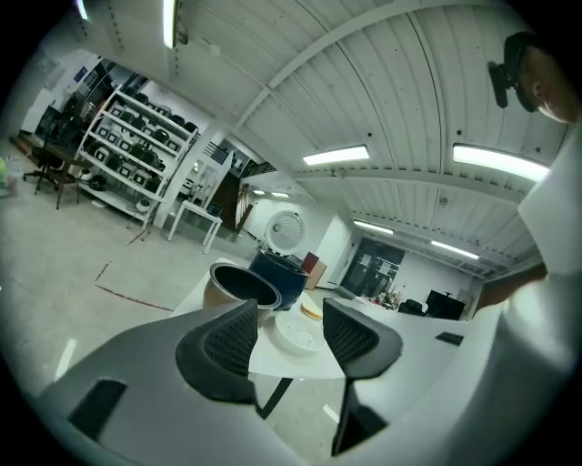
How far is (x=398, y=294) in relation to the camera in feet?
10.254

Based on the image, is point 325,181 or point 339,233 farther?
point 339,233

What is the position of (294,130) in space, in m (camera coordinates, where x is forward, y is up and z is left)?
(2.242, 1.929, -0.038)

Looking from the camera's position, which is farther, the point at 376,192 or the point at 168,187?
the point at 376,192

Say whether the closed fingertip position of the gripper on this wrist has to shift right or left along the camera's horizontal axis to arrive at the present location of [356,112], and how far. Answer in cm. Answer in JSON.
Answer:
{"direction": "right", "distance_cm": 81.8}

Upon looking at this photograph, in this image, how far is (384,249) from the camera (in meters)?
4.547

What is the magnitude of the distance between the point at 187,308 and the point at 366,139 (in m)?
2.534

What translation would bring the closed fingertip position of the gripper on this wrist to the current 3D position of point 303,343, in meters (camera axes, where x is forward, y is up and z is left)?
(0.311, -0.351, -0.033)

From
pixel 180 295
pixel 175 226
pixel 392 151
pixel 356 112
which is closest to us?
pixel 180 295

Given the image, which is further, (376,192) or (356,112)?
(376,192)

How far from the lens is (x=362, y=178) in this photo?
2334 millimetres

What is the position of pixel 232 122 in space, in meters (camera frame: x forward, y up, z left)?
(2.440, 2.472, 1.336)

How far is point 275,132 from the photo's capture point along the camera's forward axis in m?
2.514

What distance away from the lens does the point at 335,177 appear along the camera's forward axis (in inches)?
106.79

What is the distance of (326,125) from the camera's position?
1.795 meters

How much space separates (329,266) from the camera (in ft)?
14.563

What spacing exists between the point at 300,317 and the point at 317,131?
259.3 centimetres

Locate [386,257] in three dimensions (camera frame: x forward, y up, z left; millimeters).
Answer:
(4414, -893, -3468)

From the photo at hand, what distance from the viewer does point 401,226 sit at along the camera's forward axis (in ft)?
10.419

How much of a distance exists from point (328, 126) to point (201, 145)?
2.521 metres

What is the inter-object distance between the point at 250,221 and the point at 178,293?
5445 millimetres

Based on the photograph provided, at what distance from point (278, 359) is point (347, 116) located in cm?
241.5

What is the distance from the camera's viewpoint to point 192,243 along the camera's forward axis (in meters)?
2.571

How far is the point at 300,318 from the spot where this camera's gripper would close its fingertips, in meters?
0.553

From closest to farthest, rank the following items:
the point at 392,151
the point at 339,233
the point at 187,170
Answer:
the point at 392,151 < the point at 187,170 < the point at 339,233

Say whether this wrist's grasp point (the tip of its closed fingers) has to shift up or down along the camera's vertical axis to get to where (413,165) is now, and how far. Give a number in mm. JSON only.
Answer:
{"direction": "up", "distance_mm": 1074}

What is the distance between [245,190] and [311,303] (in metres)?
5.875
